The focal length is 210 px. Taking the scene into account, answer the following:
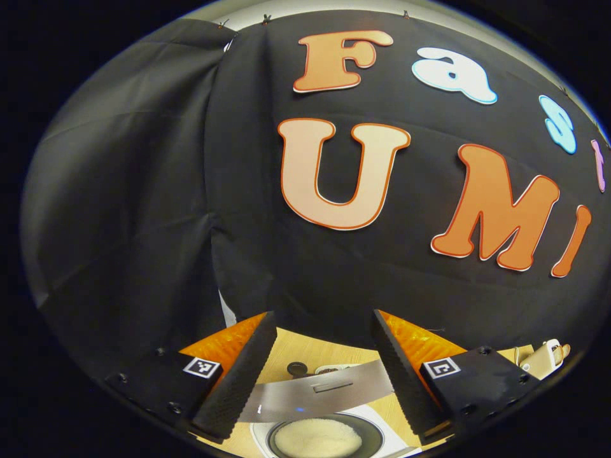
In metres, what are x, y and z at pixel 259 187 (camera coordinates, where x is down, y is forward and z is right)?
(-0.148, 0.616, -0.144)

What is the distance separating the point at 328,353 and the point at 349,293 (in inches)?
9.01

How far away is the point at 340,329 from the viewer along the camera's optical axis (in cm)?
62.9

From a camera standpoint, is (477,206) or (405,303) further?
(405,303)

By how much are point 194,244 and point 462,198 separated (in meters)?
0.788

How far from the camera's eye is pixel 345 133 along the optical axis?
1.396ft

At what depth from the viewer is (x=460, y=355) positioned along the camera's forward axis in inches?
2.18

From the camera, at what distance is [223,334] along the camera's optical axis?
10.4 cm

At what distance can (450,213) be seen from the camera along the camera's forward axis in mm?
366

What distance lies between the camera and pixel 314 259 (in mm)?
574

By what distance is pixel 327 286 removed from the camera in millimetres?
580

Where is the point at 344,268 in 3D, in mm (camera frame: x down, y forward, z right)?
(120, 531, 104)

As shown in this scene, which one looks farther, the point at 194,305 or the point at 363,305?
the point at 194,305

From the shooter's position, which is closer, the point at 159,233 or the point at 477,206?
the point at 477,206

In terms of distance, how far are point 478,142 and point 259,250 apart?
0.745 meters

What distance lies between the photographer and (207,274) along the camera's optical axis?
70.0 cm

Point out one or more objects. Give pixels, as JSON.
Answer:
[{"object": "raised lid", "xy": [317, 394]}]

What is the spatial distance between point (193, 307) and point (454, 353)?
0.814 meters
